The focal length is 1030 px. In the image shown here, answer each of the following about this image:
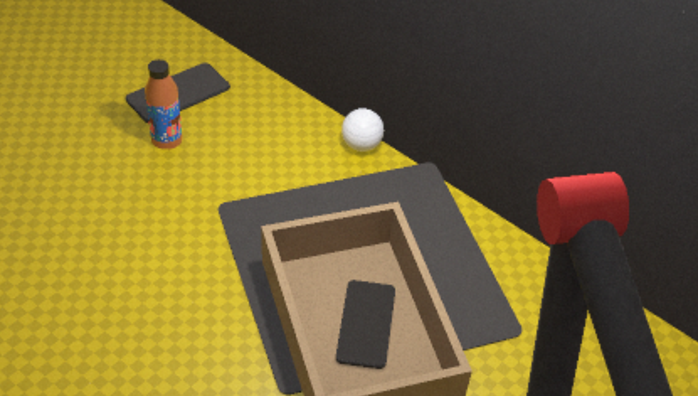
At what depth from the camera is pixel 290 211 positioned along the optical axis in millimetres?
1549

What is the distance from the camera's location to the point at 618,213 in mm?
807

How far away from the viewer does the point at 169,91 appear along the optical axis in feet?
5.106

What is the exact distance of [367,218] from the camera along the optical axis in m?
1.459

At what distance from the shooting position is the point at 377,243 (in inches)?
59.34

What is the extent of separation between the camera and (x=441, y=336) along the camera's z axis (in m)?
1.338

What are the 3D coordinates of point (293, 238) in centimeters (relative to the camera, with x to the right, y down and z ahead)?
(-7.8, 5.7, 144.5)

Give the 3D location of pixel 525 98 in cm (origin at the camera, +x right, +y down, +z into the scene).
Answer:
(31.5, -17.7, 183.7)

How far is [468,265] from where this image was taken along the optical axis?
4.899ft

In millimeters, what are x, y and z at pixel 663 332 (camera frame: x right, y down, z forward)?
(446, 190, 1429)

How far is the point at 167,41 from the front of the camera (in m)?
1.812

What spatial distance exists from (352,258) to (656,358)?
75.3 cm

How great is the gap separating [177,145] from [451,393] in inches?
24.31

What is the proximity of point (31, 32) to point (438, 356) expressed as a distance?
3.067ft

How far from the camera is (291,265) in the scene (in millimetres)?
1472
